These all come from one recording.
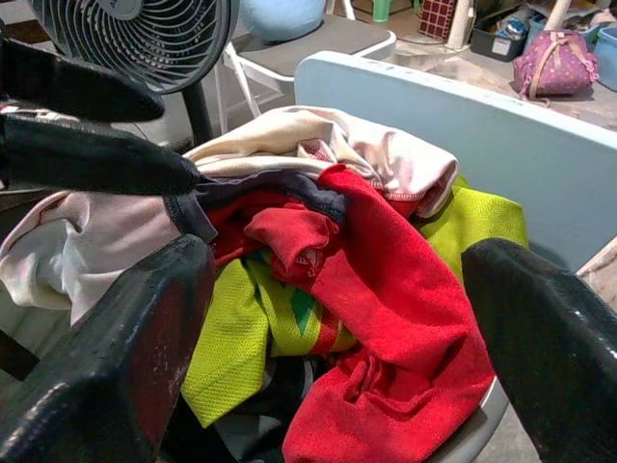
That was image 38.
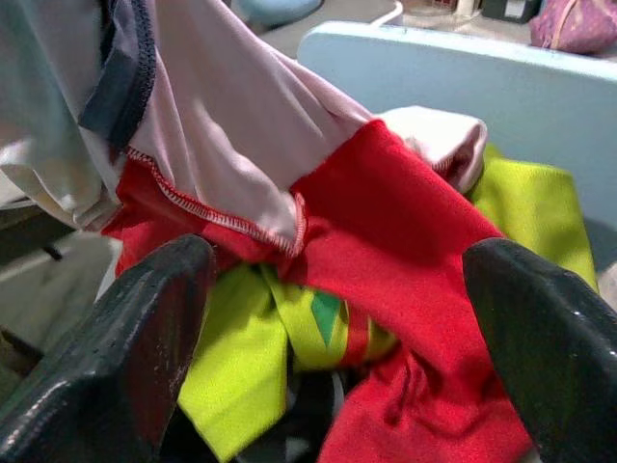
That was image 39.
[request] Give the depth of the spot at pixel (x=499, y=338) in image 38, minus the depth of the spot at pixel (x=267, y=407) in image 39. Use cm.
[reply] -10.4
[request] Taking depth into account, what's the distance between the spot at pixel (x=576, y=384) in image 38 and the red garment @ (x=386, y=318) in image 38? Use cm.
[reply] 18.6
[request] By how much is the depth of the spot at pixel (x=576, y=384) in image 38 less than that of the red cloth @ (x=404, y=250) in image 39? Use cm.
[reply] 16.3
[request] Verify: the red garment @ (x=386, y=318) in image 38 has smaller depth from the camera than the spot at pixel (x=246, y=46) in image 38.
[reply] yes
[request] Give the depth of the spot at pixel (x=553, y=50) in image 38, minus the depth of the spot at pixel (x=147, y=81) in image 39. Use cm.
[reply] 127.1
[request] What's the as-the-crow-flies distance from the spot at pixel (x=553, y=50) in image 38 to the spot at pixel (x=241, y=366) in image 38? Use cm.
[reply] 170.9
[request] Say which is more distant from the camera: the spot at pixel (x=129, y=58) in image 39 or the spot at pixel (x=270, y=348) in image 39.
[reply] spot at pixel (x=270, y=348) in image 39
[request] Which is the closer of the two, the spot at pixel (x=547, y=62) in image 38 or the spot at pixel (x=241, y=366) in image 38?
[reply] spot at pixel (x=241, y=366) in image 38
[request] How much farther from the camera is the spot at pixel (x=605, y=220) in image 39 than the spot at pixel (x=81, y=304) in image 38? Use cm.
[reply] 9.0
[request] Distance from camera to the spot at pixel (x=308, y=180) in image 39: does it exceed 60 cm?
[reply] no
